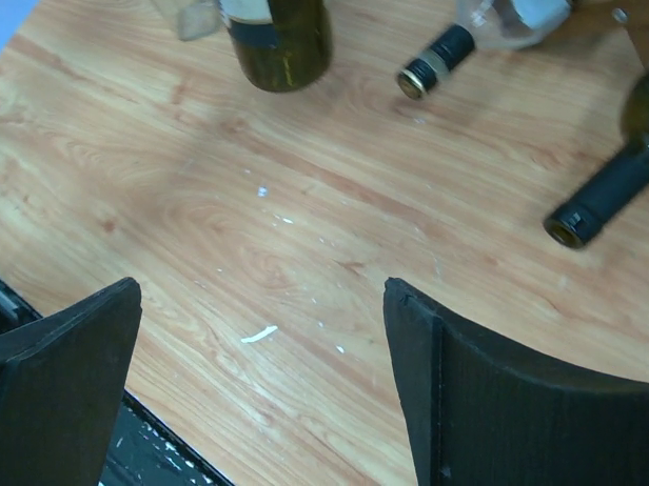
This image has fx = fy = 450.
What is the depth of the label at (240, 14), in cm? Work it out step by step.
Physical span ≈ 3.2 cm
Endpoints: (222, 20), (269, 7)
Span in pixels = √((269 − 222)² + (20 − 7)²) = 49 px
Depth = focal length × physical span ÷ span in pixels = 450 × 3.2 ÷ 49 = 29.4 cm
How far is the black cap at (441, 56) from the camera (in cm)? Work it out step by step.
Physical span ≈ 6.2 cm
Endpoints: (403, 91), (468, 33)
Span in pixels = √((468 − 403)² + (91 − 33)²) = 87 px
Depth = focal length × physical span ÷ span in pixels = 450 × 6.2 ÷ 87 = 32.1 cm
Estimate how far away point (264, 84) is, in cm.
33.3
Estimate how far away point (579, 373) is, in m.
0.074
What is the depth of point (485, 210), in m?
0.374
